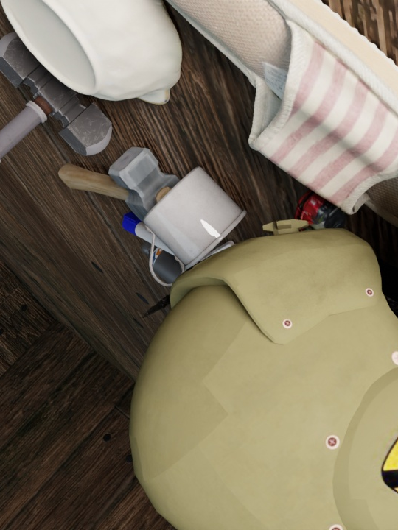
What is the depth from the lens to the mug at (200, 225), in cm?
67.6
